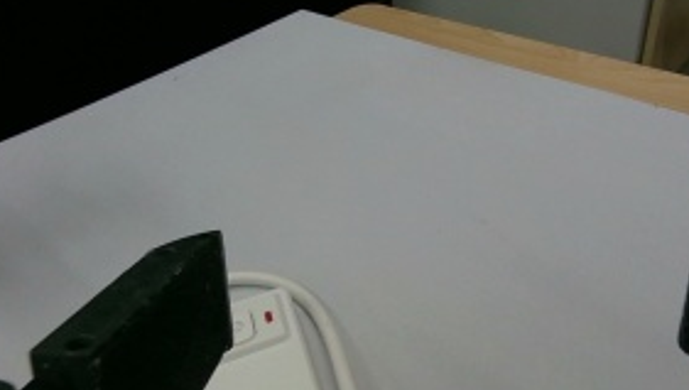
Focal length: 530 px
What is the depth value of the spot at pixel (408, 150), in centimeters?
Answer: 36.4 centimeters.
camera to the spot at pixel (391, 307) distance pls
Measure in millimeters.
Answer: 260 millimeters.
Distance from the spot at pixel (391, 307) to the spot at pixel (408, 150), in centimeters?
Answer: 13.6 centimeters.
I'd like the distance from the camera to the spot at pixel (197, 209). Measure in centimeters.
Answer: 35.1 centimeters.
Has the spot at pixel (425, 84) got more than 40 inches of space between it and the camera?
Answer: No.
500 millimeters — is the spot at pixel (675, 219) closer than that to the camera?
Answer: Yes.
